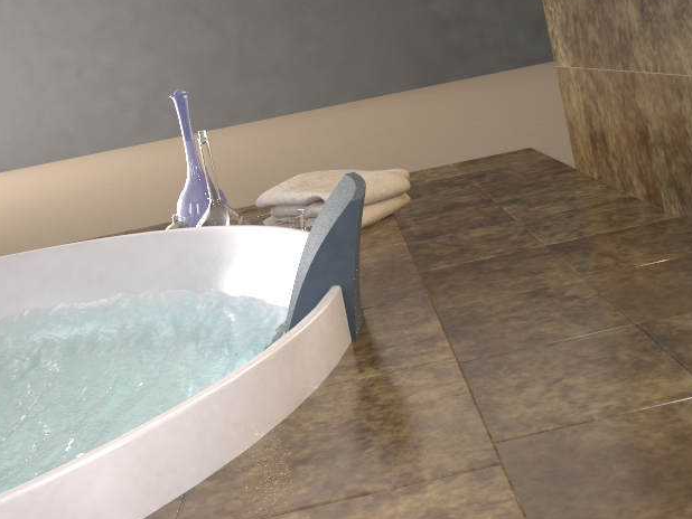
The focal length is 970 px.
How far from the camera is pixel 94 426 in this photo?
153 centimetres

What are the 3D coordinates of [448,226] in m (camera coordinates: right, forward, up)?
(0.29, 2.81, 0.09)

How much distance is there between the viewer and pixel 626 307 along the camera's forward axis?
5.92 ft

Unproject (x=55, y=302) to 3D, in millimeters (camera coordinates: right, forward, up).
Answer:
(-703, 2462, -95)

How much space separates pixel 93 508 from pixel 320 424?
0.29m

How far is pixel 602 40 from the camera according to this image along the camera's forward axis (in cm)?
259

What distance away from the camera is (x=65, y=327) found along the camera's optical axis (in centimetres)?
222

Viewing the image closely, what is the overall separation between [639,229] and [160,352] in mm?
1154

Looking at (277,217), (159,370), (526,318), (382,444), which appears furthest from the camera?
(277,217)

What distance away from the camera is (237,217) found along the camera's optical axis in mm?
2421

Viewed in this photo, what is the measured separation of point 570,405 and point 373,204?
108cm

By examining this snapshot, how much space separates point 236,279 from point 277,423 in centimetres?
93

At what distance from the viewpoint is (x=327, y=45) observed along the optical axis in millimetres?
9410

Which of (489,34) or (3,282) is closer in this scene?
(3,282)

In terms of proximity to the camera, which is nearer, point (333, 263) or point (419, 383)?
point (419, 383)

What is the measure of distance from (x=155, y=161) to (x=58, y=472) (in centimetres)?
630

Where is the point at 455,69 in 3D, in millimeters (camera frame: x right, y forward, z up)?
(1086, 9493, 1859)

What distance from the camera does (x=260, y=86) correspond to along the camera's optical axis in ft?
31.1

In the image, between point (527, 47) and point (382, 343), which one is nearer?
point (382, 343)

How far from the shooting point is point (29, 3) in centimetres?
925

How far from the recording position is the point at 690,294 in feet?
5.88

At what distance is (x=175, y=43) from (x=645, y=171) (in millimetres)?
7520

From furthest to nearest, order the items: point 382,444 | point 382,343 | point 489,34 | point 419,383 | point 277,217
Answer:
1. point 489,34
2. point 277,217
3. point 382,343
4. point 419,383
5. point 382,444
